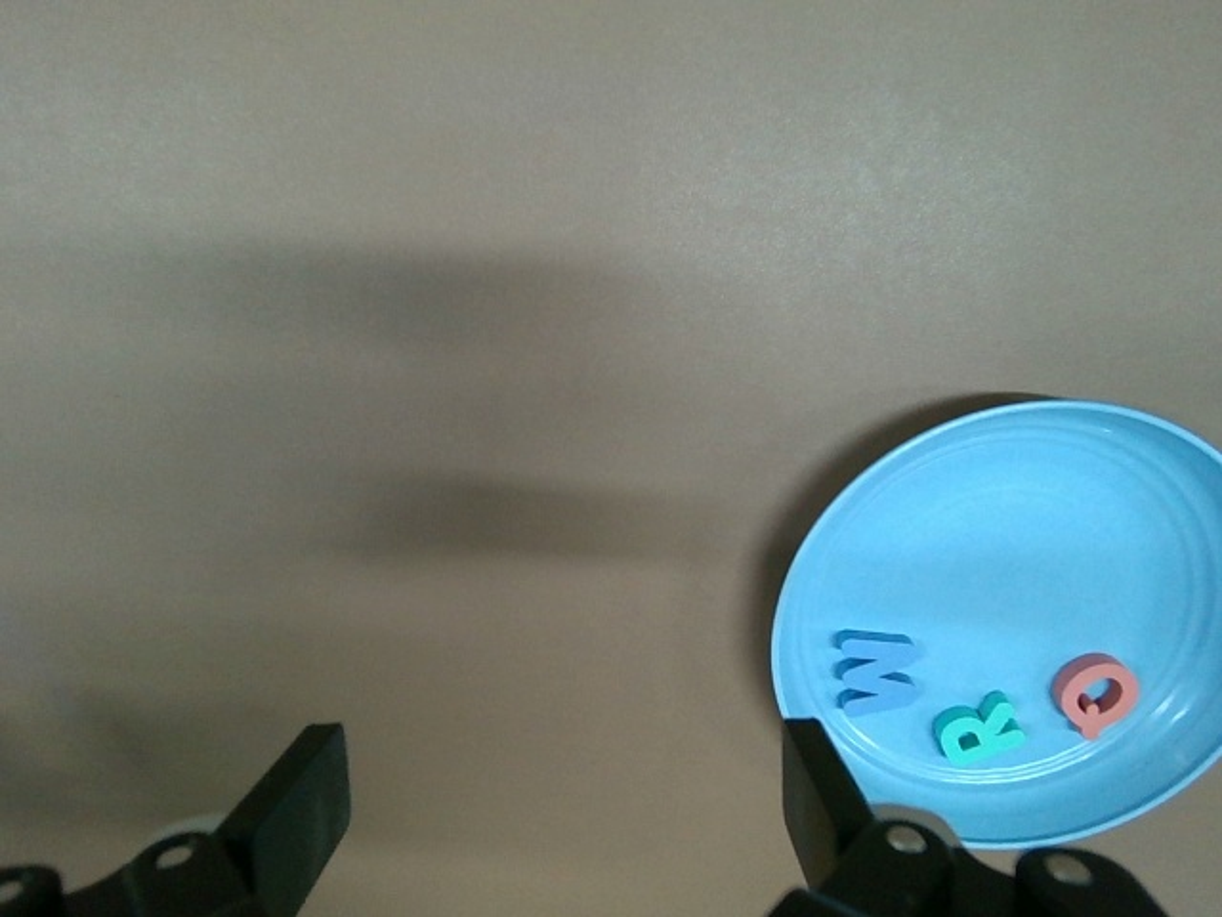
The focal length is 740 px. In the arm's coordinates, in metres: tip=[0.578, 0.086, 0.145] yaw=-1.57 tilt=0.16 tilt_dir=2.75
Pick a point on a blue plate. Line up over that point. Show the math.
Blue plate: at (1148, 497)
Going straight down, the gripper lands at: (606, 512)
Offset right in the image ≈ 0.214 m
Offset up in the image ≈ 0.008 m
Image right, in the arm's axes = (cos(yaw), sin(yaw)) = (cos(-1.57), sin(-1.57)) = (0.001, -1.000)
Image up, in the arm's axes = (-sin(yaw), cos(yaw)) = (1.000, 0.001)
Move = offset right · image right + offset up · image up = 0.214 · (0.001, -1.000) + 0.008 · (1.000, 0.001) = (0.008, -0.214) m
Goal = tip + move = (0.578, 0.086) + (0.008, -0.214) = (0.586, -0.128) m
Distance to move = √(0.008² + (-0.214)²) = 0.214 m
Lined up to begin with (within 0.02 m)? 0.214 ≥ 0.02, so no
